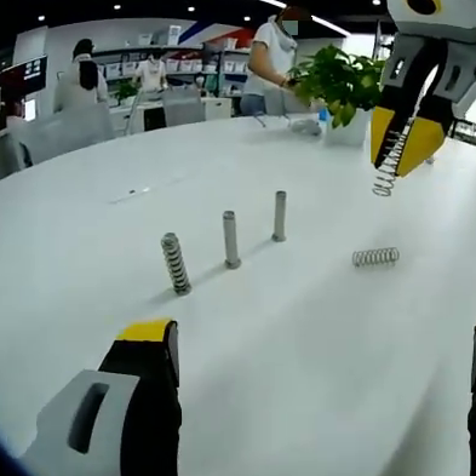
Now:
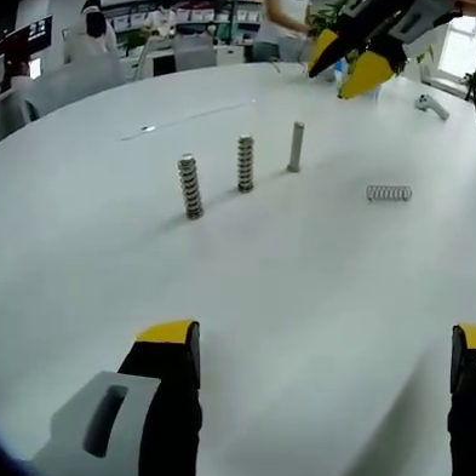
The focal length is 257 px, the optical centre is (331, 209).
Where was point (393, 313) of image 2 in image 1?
[384, 382]
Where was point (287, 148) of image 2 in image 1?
[272, 216]
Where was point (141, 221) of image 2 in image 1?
[130, 293]
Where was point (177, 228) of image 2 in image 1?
[165, 303]
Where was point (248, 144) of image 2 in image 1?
[232, 219]
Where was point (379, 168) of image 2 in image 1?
[367, 228]
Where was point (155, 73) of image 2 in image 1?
[146, 126]
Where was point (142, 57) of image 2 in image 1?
[133, 108]
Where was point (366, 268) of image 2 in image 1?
[356, 339]
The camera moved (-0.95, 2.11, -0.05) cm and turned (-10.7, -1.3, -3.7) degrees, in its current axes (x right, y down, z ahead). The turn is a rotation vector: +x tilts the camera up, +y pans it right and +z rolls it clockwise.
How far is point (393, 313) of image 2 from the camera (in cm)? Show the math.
Same point in image 1: (384, 382)
Lens distortion: too large to triangulate
Estimated depth ≈ 16.8 cm
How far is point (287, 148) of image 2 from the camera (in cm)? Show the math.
Same point in image 1: (272, 216)
Lens distortion: small
Without the rotation = (272, 216) rotated by (10.7, 1.3, 3.7) degrees = (279, 164)
Parallax in y = 164 - 148 = 16 px
Pixels from centre = 164 - 209 = -45 px
Depth = (focal length × move down - pixels from centre × move ahead) / parallax = (257 × 2.11 - (-45) × (-0.05)) / 16 = (542.27 - 2.25) / 16 = 540.02 / 16 = 33.8 cm
